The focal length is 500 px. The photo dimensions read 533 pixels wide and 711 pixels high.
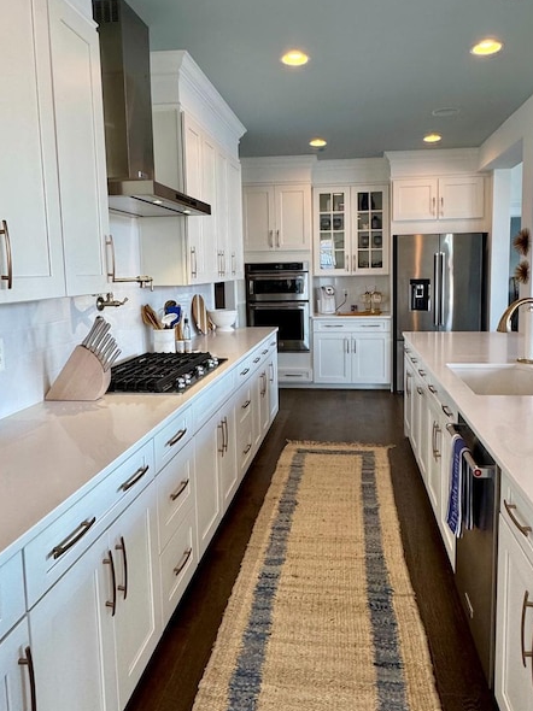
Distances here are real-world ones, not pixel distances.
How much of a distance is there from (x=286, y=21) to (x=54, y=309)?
72.0 inches

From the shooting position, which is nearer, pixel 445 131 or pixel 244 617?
pixel 244 617

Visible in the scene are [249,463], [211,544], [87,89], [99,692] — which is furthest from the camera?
[249,463]

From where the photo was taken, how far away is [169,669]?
1.85m

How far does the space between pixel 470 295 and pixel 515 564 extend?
14.8 ft

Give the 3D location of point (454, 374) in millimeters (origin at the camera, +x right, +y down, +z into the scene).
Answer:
(931, 88, 2443)

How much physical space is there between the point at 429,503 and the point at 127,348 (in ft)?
6.46

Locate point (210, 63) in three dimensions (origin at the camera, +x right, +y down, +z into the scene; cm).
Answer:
(-34, -179, 296)

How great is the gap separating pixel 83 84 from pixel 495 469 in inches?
77.6

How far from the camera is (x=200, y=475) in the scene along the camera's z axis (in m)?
2.30

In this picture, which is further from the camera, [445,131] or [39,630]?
[445,131]

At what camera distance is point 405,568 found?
238 centimetres

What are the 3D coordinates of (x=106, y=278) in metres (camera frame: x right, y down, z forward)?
(-0.67, -0.33, 2.11)

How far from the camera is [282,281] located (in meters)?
5.69

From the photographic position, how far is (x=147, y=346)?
3146 mm

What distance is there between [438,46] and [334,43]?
601 millimetres

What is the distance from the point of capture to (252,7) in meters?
2.32

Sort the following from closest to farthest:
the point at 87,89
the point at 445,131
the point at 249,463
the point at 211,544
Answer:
the point at 87,89 → the point at 211,544 → the point at 249,463 → the point at 445,131

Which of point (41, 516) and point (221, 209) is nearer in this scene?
point (41, 516)

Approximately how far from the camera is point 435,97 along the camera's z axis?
357 centimetres

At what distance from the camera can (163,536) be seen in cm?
184

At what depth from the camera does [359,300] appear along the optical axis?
6203 mm

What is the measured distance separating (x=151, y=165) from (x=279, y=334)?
11.1 feet
